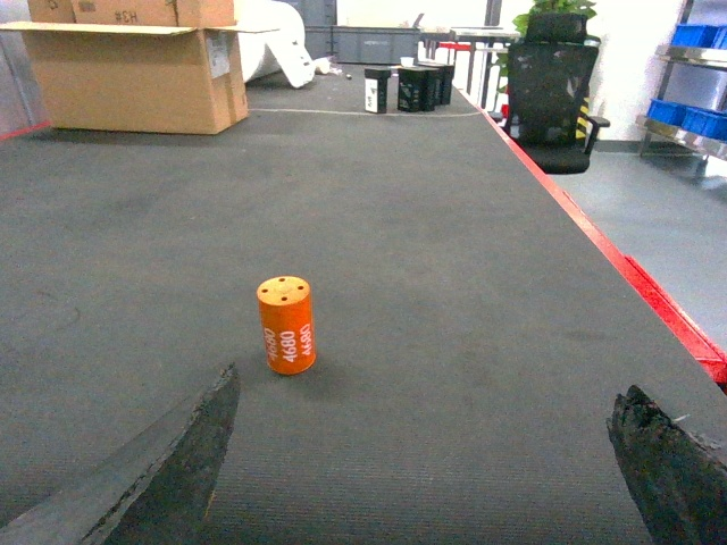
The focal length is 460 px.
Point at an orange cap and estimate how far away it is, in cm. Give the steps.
Pixel: (286, 325)
Edges: (281, 276), (292, 375)
Apparent span = √((292 - 281)² + (375 - 276)²) = 100 px
Actual span ≈ 9.1 cm
Depth = focal length × actual span / apparent span = 460 × 9.1 / 100 = 41.9 cm
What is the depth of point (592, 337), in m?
0.481
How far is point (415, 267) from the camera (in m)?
0.607
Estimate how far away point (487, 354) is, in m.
0.450
